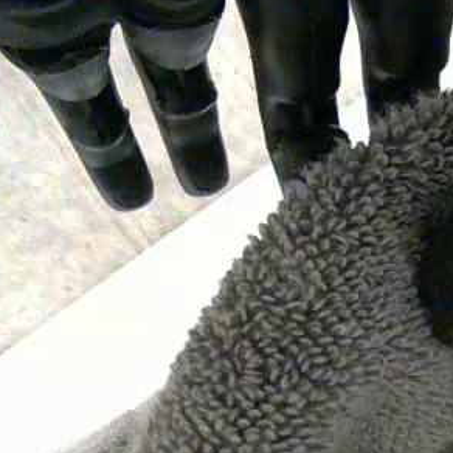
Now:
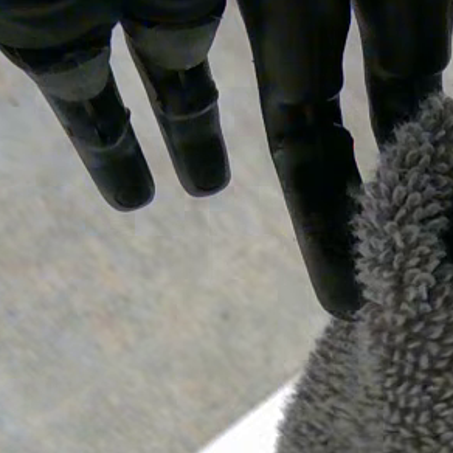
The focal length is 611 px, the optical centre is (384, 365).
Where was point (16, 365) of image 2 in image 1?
out of view
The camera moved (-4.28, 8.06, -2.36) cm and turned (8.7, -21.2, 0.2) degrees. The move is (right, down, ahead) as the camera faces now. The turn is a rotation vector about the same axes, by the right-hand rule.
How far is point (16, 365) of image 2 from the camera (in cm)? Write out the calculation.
In image 1: out of view, so can't triangulate
Estimated depth ≈ 58.3 cm
